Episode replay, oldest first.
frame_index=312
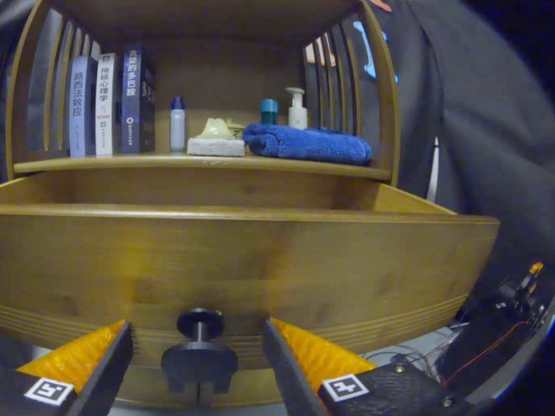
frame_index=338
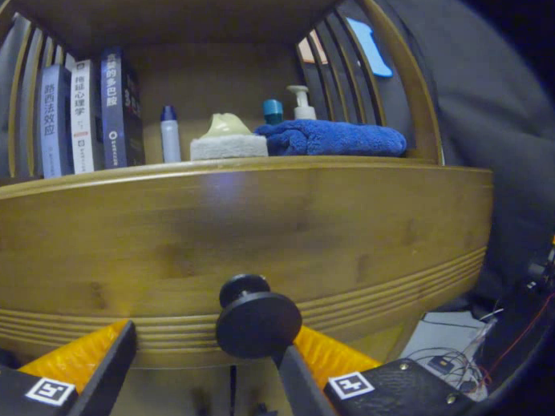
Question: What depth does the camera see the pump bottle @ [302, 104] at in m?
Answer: 0.506 metres.

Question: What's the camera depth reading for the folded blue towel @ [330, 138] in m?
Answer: 0.283 metres.

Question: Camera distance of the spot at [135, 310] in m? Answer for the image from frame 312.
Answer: 0.122 metres.

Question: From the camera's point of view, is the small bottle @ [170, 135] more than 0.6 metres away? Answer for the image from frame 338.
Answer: No.

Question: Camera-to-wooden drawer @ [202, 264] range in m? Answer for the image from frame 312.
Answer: 0.124 metres.

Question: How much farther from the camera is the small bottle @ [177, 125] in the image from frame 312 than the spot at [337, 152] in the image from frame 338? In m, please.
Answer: 0.216 metres.

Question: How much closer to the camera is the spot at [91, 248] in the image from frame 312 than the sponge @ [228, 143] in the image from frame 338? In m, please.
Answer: 0.121 metres.

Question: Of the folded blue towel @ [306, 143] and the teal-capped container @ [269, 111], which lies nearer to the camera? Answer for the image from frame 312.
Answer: The folded blue towel.

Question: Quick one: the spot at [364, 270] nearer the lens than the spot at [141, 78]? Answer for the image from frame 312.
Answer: Yes.

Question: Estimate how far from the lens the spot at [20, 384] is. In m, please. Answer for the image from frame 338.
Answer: 0.033 metres.

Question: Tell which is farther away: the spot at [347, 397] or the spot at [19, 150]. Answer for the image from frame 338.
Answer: The spot at [19, 150].

